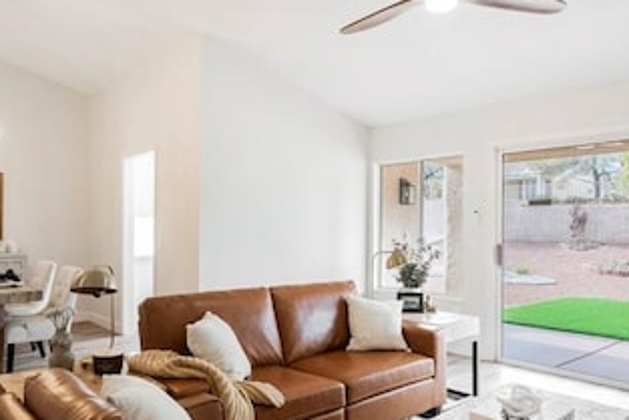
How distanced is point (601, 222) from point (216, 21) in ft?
12.1

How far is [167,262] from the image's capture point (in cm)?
485

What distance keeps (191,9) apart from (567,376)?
4346 mm

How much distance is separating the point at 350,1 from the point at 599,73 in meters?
2.12

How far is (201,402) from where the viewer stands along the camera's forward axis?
215cm

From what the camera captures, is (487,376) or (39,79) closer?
(487,376)

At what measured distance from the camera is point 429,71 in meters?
4.60

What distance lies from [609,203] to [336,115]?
279 cm

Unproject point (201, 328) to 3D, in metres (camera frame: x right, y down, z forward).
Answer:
(-0.59, 0.63, 2.69)

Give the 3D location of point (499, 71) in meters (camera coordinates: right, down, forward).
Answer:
(1.56, -1.16, 4.41)

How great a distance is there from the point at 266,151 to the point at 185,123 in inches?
31.2

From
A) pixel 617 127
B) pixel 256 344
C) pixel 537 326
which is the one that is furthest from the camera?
pixel 537 326

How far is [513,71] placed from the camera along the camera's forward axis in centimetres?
437

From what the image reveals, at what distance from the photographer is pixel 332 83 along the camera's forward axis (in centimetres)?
510

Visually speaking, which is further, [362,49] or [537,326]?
[537,326]

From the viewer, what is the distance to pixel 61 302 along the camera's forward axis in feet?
15.4

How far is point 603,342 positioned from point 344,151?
353cm

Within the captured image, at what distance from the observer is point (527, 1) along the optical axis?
2.49 m

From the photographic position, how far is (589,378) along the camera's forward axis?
426 cm

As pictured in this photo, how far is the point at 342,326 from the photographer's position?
3545 millimetres

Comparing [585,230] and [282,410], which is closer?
[282,410]

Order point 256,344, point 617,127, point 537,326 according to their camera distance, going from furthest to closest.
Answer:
1. point 537,326
2. point 617,127
3. point 256,344

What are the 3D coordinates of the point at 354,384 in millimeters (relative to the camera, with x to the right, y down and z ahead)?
(223, 978, 2842)
